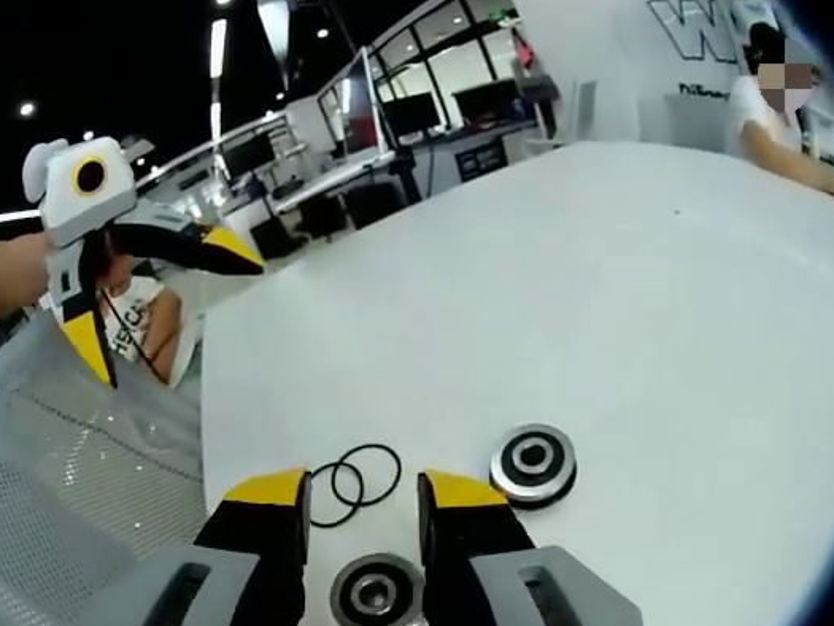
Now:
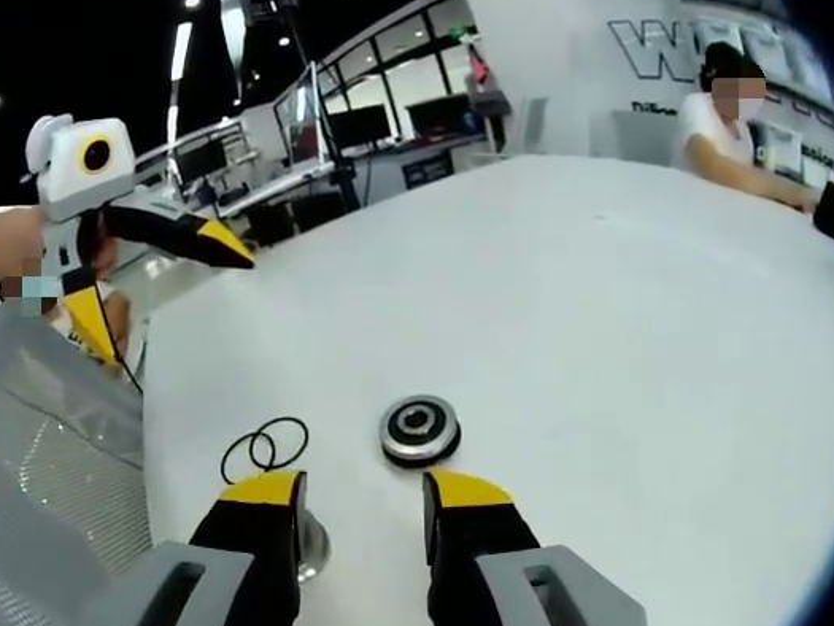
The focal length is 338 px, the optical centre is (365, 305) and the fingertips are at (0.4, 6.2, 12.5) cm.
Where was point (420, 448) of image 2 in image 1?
[536, 490]
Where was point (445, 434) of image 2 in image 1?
[563, 473]
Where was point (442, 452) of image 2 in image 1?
[556, 493]
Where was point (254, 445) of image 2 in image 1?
[337, 477]
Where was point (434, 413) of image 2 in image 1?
[552, 449]
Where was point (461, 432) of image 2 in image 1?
[576, 468]
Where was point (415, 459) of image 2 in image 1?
[528, 501]
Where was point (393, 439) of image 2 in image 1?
[507, 478]
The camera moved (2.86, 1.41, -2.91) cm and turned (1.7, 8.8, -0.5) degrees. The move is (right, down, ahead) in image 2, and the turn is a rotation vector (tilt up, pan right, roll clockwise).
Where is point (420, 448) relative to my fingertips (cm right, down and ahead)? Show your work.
Match in image 1: (536, 490)
Lens distortion: too large to triangulate
Depth by eye ≈ 15.4 cm
Right of the camera ≈ 2.7 cm
Down from the camera ≈ 7.0 cm
Offset = (right, down, depth) - fingertips = (2.7, 7.0, 15.4) - (0.4, 6.2, 12.5) = (2.3, 0.8, 2.9) cm
Between the fingers? no
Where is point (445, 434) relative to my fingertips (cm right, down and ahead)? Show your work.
Match in image 1: (563, 473)
Lens distortion: too large to triangulate
Depth by eye ≈ 15.7 cm
Right of the camera ≈ 4.0 cm
Down from the camera ≈ 6.4 cm
Offset = (right, down, depth) - fingertips = (4.0, 6.4, 15.7) - (0.4, 6.2, 12.5) = (3.6, 0.2, 3.2) cm
Between the fingers? no
